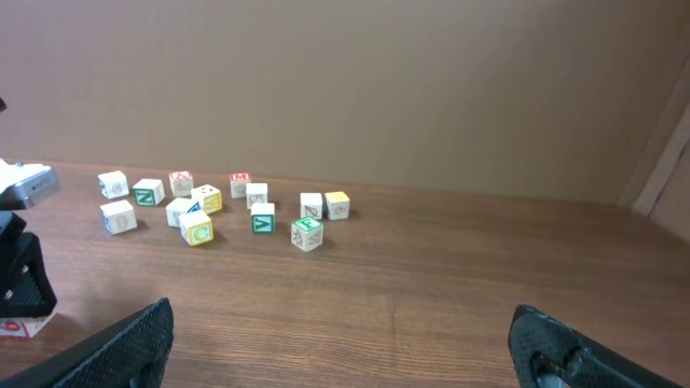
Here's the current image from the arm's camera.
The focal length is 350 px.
Q1. How much more forward travel do the fingers need to be level with the green-faced cube at (307,226)? Give it in cm. Round it.
A1. 31

Q2. Should the jaws be shifted right to match up with the green-faced cube at (307,226)?
A2. No.

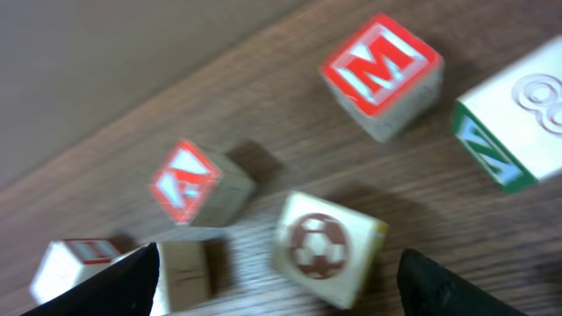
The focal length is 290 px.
Q3. How much more forward travel do the fingers need to be level with the red-faced cube at (202,187)? Give it in cm. Round it.
A3. 3

Q4. Should the jaws be shifted right to match up with the green-faced cube at (507,112)?
A4. Yes.

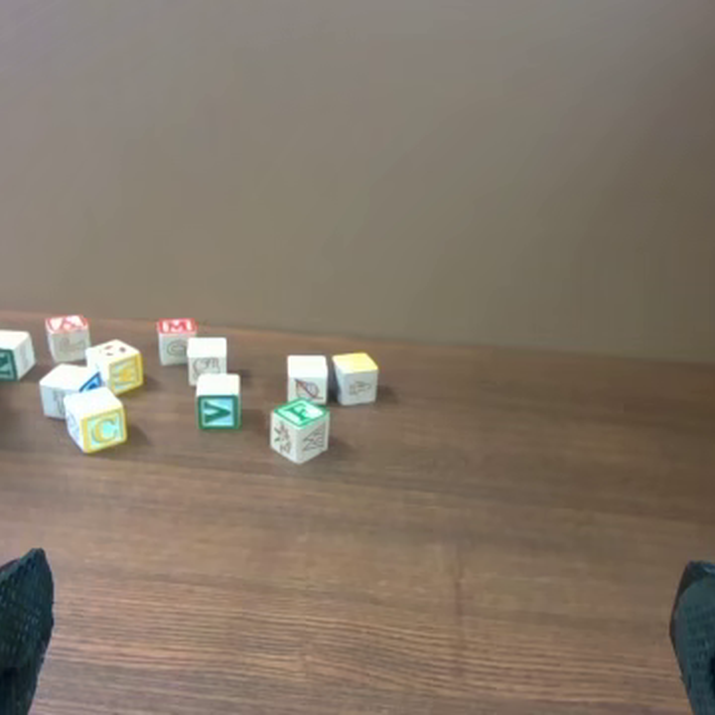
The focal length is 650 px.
Q5. How much more forward travel do the fingers need to be level with the green-faced cube at (217,386)? Give it in cm. Round it.
A5. 35

Q6. Should the jaws be shifted right to match up with the green-faced cube at (217,386)?
A6. No.

